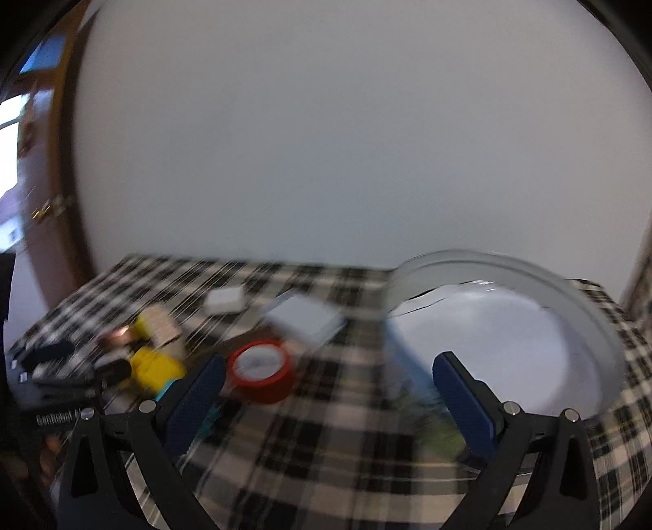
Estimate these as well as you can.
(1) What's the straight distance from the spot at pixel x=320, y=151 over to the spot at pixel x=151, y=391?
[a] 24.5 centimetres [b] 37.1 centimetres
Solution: b
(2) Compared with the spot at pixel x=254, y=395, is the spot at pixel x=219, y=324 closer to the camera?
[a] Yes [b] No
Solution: b
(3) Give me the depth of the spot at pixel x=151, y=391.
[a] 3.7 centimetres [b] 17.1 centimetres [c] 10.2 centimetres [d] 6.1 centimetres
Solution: b
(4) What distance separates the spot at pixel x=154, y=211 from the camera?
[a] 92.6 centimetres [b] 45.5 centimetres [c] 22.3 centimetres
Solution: b
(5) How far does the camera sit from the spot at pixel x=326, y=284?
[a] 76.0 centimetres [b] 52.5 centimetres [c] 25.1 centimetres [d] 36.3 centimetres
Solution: d
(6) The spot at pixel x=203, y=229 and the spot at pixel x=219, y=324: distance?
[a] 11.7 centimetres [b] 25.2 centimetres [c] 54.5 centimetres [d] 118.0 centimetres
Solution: b
